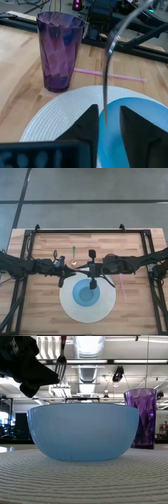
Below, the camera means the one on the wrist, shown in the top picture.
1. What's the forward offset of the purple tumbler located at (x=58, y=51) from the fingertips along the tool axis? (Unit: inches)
7.2 inches.
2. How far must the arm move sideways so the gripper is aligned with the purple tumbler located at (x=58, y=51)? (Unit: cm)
Left by 8.1 centimeters.
